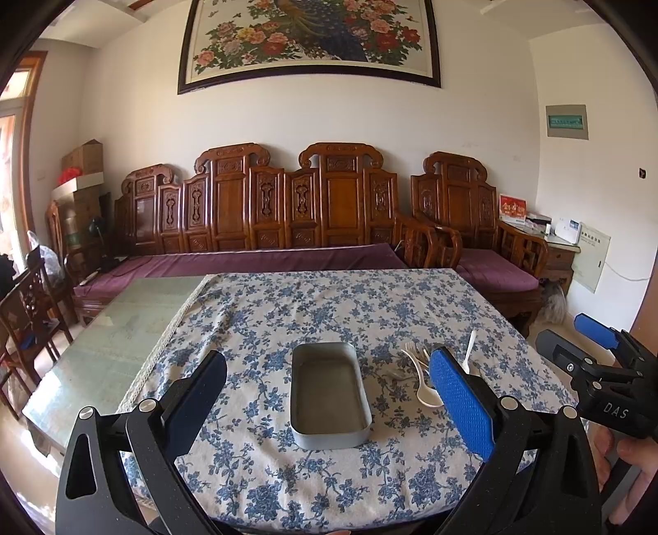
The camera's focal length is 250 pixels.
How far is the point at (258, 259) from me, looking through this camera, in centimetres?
About 136.0 cm.
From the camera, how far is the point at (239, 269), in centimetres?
About 124.4 cm.
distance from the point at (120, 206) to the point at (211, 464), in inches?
About 79.2 in.
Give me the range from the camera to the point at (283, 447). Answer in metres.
About 0.335 m.
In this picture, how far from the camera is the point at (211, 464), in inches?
About 11.3 in.
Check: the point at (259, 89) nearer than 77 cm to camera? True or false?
False.
